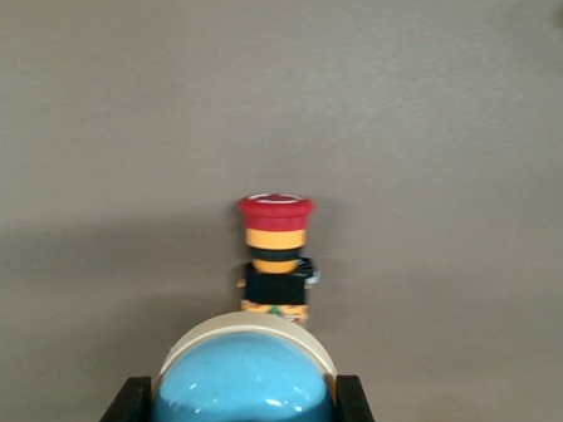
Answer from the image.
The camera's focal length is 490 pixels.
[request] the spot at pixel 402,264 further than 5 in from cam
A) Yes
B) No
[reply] A
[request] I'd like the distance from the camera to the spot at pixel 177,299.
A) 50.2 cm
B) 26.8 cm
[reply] B
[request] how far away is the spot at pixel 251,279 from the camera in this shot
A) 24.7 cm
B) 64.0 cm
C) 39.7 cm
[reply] A
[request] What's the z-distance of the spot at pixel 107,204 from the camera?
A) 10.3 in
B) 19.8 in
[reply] A
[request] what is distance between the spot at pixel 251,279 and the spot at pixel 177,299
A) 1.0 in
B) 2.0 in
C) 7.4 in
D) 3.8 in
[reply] B
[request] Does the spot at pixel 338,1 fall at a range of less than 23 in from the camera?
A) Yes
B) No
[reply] A
